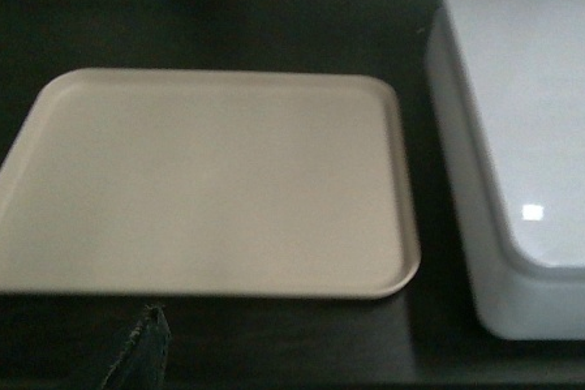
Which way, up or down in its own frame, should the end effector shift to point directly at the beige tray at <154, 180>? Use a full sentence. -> In the gripper frame, the vertical direction toward the beige tray at <154, 180> is down.
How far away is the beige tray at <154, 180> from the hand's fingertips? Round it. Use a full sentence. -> The beige tray at <154, 180> is located 34 centimetres from the end effector's fingertips.
